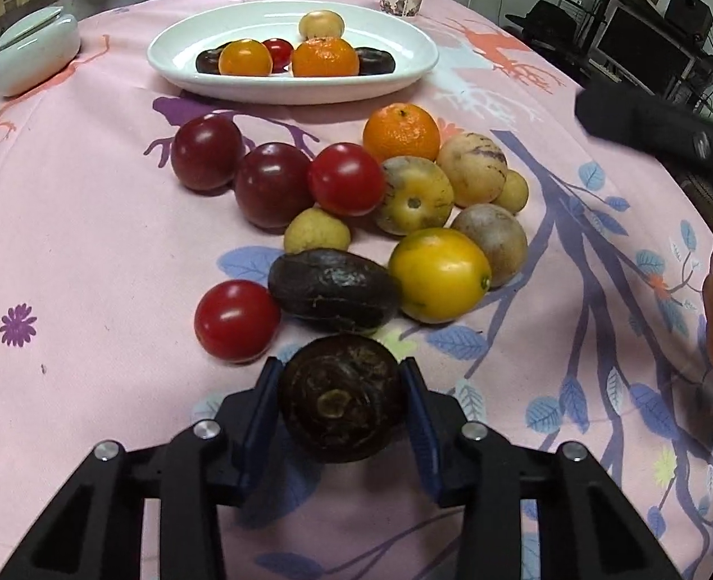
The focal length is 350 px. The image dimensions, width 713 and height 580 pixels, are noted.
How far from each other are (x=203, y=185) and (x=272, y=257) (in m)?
0.054

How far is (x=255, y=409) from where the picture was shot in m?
0.087

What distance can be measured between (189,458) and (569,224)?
9.43 inches

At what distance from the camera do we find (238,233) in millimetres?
156

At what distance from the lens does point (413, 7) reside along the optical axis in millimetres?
342

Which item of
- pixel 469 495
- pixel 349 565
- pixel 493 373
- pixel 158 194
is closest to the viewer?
pixel 469 495

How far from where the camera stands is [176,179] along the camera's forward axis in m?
0.166

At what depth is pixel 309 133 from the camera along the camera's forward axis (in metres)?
0.187

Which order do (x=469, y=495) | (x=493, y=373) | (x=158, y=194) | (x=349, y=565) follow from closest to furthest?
(x=469, y=495), (x=349, y=565), (x=493, y=373), (x=158, y=194)

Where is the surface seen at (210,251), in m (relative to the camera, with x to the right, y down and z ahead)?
(-0.067, -0.018, 0.149)

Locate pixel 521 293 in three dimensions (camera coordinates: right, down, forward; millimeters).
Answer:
(84, 2, 162)

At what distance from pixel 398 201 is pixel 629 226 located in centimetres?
21.6

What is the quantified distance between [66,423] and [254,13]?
1.329 ft

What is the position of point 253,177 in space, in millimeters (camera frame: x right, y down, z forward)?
(-43, -47, 136)

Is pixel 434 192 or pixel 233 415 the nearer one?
pixel 233 415

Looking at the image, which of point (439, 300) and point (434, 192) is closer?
point (439, 300)

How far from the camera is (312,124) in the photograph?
0.203 m

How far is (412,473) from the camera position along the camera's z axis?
0.112 metres

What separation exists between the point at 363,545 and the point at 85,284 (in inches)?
6.35

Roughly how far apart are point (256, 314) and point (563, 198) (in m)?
0.222

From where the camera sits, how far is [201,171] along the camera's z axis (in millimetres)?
149

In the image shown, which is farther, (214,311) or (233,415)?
(214,311)

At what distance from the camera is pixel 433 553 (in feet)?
0.312
